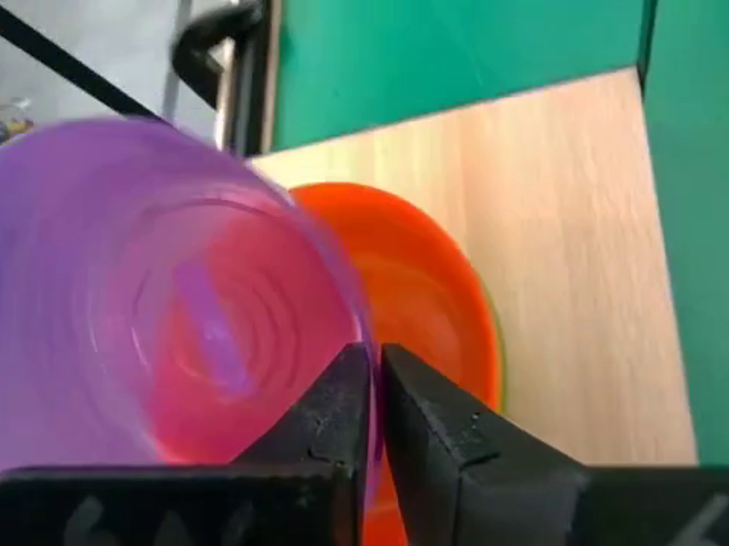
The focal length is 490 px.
<question>Guess how far the spot at pixel x=617, y=149 is from the lens.</question>
<answer>0.185 meters</answer>
<question>Tell me how far into the scene the spot at pixel x=119, y=37 sits, measured from the camera.</question>
<answer>2.050 meters</answer>
<question>Range to the spot at pixel x=347, y=213?</question>
<answer>0.165 meters</answer>
